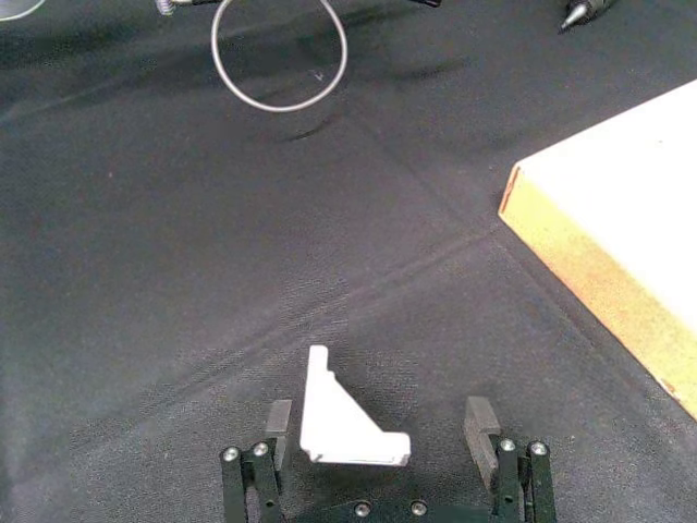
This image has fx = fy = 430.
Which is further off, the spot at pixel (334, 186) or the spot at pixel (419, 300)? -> The spot at pixel (334, 186)
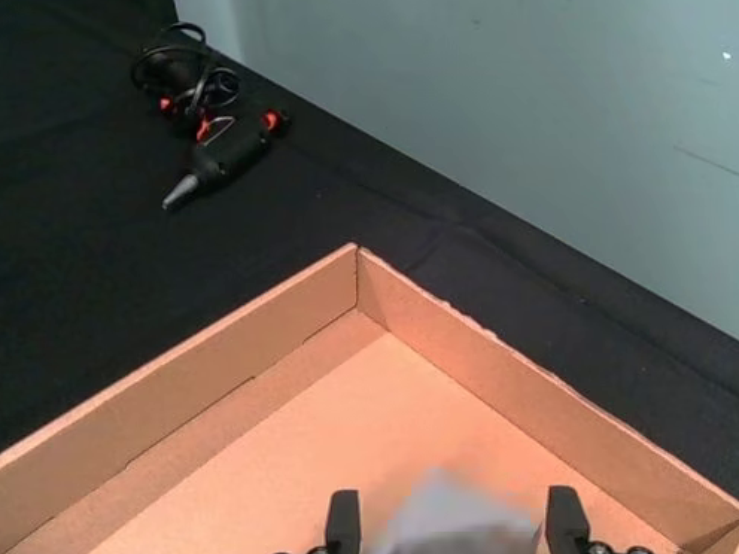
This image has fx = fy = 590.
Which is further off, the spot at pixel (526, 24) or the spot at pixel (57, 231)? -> The spot at pixel (526, 24)
